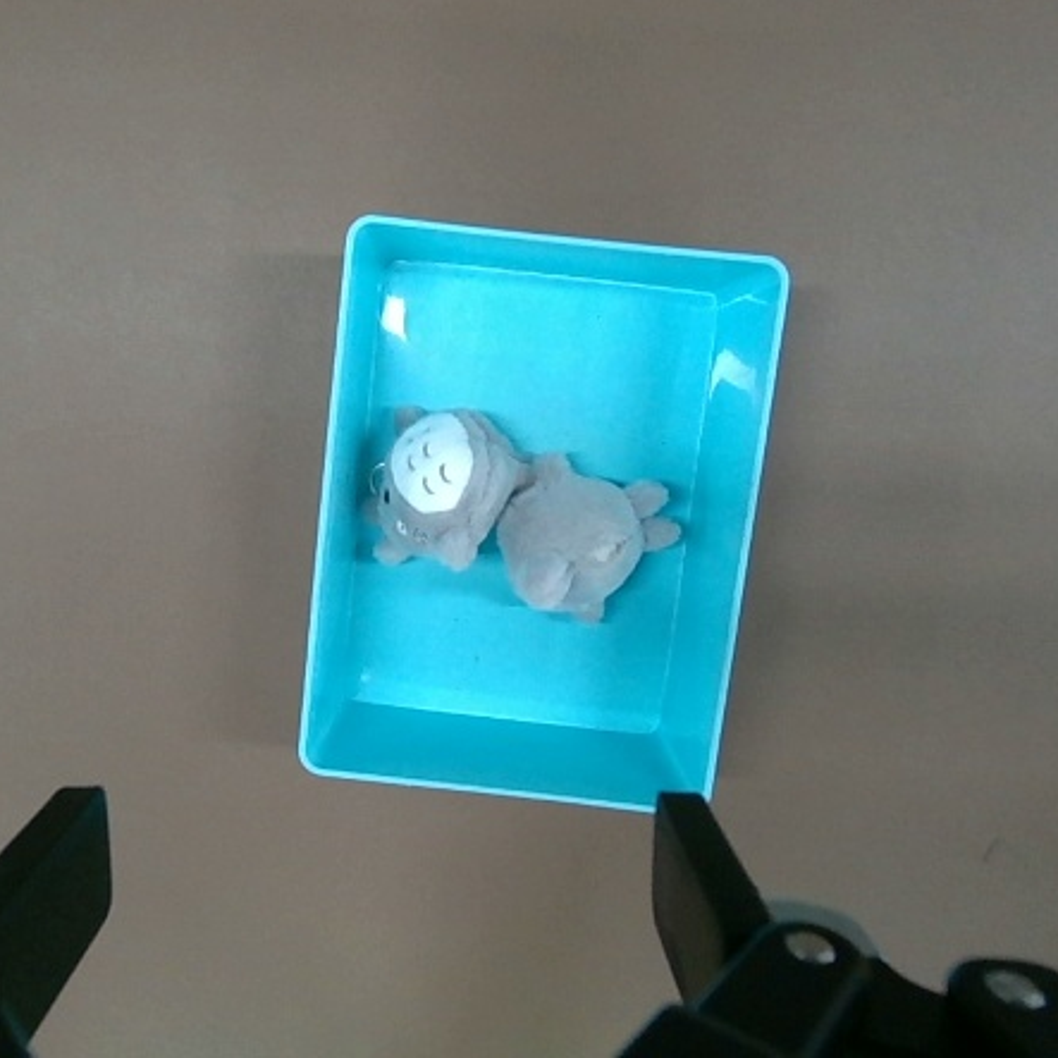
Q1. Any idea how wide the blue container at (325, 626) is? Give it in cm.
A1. About 24.5 centimeters across.

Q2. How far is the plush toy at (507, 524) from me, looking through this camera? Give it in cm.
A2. 56.9 centimeters, roughly.

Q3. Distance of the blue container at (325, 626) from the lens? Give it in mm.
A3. About 560 millimeters from the camera.

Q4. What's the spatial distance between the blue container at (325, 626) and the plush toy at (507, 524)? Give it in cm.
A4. About 12.7 centimeters, straight-line.

